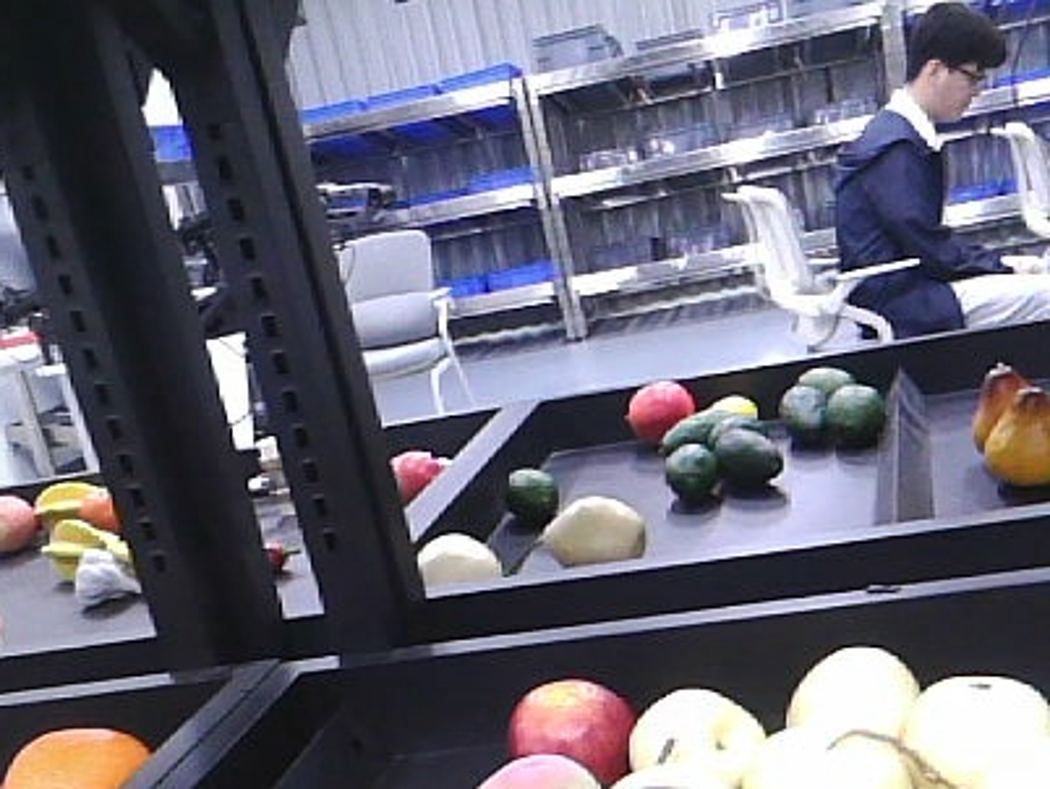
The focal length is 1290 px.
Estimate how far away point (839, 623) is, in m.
0.811
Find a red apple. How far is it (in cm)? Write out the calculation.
Position in the image: (659, 406)
Edge pixels: (633, 428), (683, 386)
Apparent size = sqrt((683 - 633)**2 + (428 - 386)**2) = 65 px
Actual size ~ 7.9 cm
Distance = focal length * actual size / apparent size = 1290 * 7.9 / 65 = 156.8 cm
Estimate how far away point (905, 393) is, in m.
1.459
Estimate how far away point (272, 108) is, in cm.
82.8
